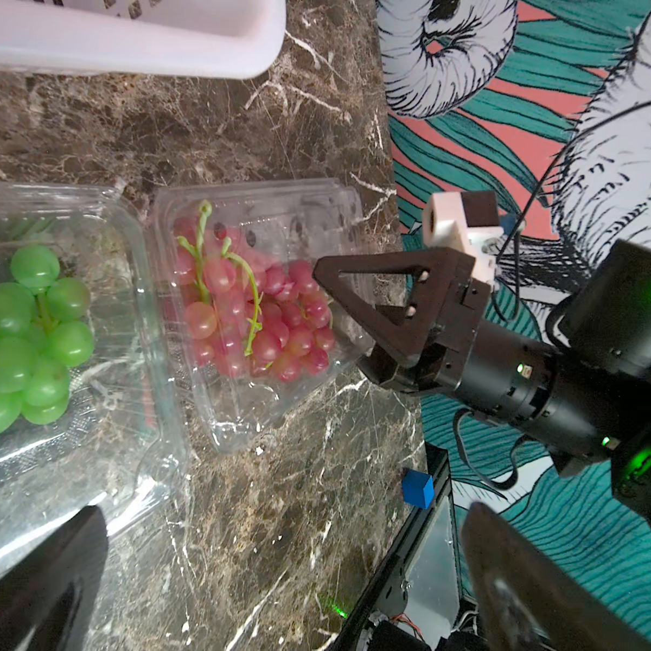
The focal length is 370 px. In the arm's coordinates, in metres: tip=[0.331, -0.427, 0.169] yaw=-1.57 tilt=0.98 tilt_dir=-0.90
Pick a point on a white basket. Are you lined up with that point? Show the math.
White basket: pixel (89, 37)
Spot straight below the gripper: (66, 433)
Offset right in the image ≈ -0.036 m (as if seen from straight overhead; perspective puts the point's pixel right of the landing spot)
Offset up in the image ≈ 0.124 m
Image right, in the arm's axes = (cos(yaw), sin(yaw)) = (cos(-1.57), sin(-1.57)) = (0.001, -1.000)
Image up, in the arm's axes = (-sin(yaw), cos(yaw)) = (1.000, 0.001)
Move = offset right · image right + offset up · image up = -0.036 · (0.001, -1.000) + 0.124 · (1.000, 0.001) = (0.124, 0.036) m
New position = tip + move = (0.331, -0.427) + (0.124, 0.036) = (0.455, -0.391) m
Length of the move = √(0.124² + 0.036²) = 0.129 m
Lined up (within 0.02 m)? 0.129 ≥ 0.02, so no
